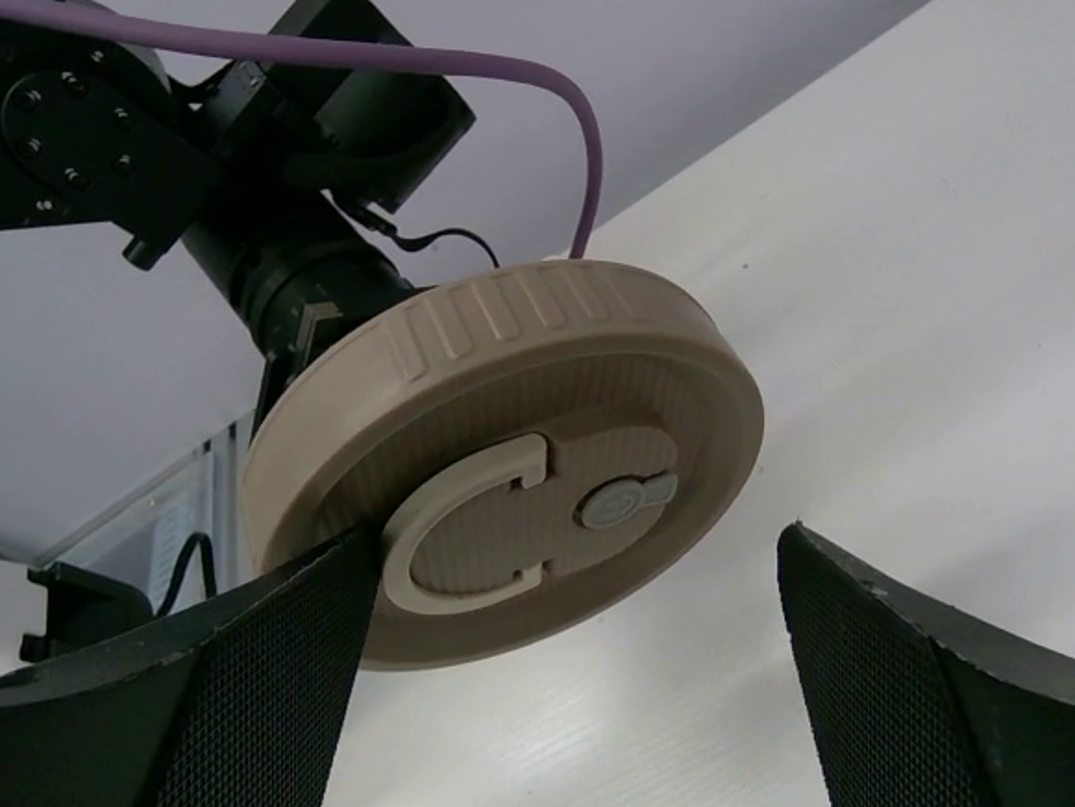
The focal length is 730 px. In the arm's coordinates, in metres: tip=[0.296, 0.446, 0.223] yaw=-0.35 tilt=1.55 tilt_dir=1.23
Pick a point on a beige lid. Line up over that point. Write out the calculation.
Beige lid: at (544, 428)
Going straight down, the gripper lands at: (791, 779)
Offset right in the picture ≈ 0.001 m
Offset up in the picture ≈ 0.017 m
Picture right, in the arm's axes = (cos(yaw), sin(yaw)) = (cos(-0.35), sin(-0.35)) = (0.939, -0.343)
Picture up, in the arm's axes = (-sin(yaw), cos(yaw)) = (0.343, 0.939)
Move = offset right · picture right + offset up · picture up = 0.001 · (0.939, -0.343) + 0.017 · (0.343, 0.939) = (0.007, 0.016) m
Goal = tip + move = (0.296, 0.446) + (0.007, 0.016) = (0.303, 0.462) m
Length of the move = √(0.007² + 0.016²) = 0.017 m
Lined up already (within 0.02 m)? 0.017 < 0.02, so yes
